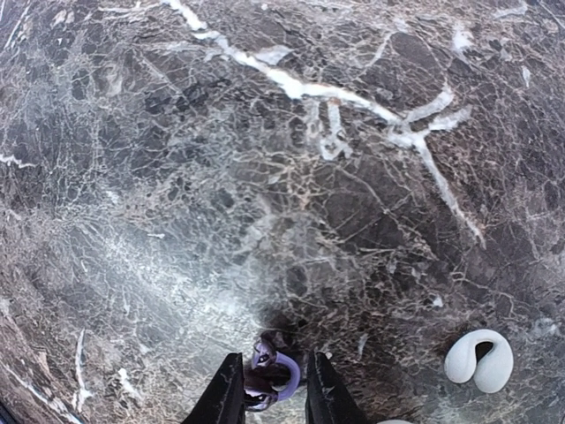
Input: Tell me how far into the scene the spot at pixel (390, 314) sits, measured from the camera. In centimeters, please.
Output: The spot at pixel (390, 314) sits about 9.8 cm away.
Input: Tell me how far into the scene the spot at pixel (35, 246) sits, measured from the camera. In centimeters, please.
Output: The spot at pixel (35, 246) sits about 13.7 cm away.
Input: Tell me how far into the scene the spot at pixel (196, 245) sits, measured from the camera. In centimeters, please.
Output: The spot at pixel (196, 245) sits about 11.3 cm away.
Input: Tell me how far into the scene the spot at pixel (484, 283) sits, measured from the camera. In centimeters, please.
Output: The spot at pixel (484, 283) sits about 9.0 cm away.
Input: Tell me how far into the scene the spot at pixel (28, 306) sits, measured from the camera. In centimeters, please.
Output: The spot at pixel (28, 306) sits about 14.3 cm away.
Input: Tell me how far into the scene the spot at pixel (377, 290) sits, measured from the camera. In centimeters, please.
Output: The spot at pixel (377, 290) sits about 9.9 cm away.
